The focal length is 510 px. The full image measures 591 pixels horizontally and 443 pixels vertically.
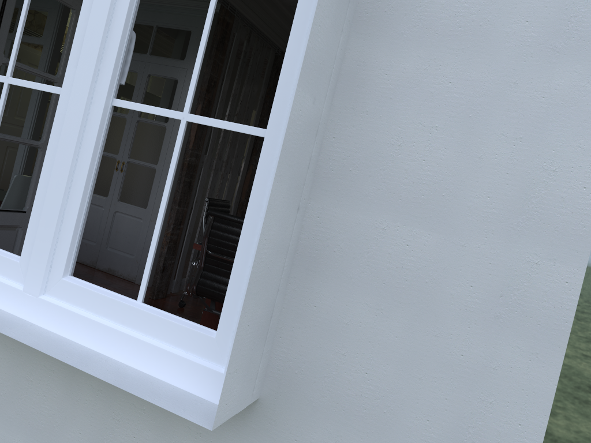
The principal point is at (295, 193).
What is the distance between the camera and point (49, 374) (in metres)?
1.70

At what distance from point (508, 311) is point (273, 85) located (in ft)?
16.1

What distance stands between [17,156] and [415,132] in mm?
2722

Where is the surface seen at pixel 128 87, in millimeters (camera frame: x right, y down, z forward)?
(-1726, -1089, 5297)

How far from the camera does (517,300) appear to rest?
1.22 m

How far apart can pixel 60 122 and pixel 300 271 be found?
900 millimetres

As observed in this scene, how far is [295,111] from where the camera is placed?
3.96 feet

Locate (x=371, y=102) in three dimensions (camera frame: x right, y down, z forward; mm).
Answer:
(208, -246, 1387)

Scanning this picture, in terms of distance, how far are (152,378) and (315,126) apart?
0.81m

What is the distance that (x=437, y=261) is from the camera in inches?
51.0

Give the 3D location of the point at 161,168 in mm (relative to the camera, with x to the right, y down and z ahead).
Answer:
(-1327, -245, 5053)

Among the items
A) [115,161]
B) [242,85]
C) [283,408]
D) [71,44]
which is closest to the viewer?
[283,408]

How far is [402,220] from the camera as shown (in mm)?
1332

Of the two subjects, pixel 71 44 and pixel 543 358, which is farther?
pixel 71 44

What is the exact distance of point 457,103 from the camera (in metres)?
1.31

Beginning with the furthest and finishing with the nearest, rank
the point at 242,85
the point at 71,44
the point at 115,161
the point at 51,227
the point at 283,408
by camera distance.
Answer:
the point at 242,85
the point at 115,161
the point at 71,44
the point at 51,227
the point at 283,408

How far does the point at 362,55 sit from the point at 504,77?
1.23ft

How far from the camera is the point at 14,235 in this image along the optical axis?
3.26 meters

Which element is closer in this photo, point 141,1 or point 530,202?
point 530,202

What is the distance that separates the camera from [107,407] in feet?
5.28

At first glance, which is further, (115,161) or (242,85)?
(242,85)

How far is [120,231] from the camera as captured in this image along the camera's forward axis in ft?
17.0

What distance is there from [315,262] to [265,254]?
21cm
